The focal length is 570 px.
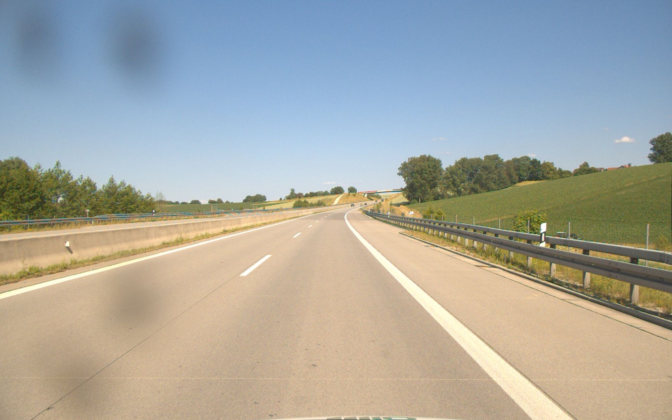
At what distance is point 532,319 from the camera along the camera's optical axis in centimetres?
801

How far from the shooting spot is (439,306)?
9069 mm

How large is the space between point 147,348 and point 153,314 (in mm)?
1987

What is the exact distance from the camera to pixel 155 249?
20.7m

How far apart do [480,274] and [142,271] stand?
8.12 metres

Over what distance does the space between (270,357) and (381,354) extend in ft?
3.80

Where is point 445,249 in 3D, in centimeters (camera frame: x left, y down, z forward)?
(-425, 165, 2303)

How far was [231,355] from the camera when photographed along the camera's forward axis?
234 inches

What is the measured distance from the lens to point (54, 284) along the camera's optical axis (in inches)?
447

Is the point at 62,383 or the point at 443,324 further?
the point at 443,324

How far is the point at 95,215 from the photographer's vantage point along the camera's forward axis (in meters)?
60.1

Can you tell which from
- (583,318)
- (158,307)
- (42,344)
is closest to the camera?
(42,344)

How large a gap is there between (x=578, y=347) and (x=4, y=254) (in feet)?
36.6

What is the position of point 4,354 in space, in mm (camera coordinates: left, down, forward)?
(3550, 1479, 5946)

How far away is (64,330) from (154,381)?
106 inches

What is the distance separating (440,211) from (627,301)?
56.6 meters

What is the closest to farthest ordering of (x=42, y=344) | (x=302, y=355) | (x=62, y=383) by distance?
(x=62, y=383), (x=302, y=355), (x=42, y=344)

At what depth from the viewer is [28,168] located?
47.1 meters

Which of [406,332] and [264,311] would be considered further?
[264,311]

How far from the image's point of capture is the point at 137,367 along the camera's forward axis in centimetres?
544

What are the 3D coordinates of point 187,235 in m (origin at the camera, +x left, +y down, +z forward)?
(7.21, 1.29, 26.42)

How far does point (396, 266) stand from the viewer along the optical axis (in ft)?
50.2

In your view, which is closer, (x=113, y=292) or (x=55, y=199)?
(x=113, y=292)
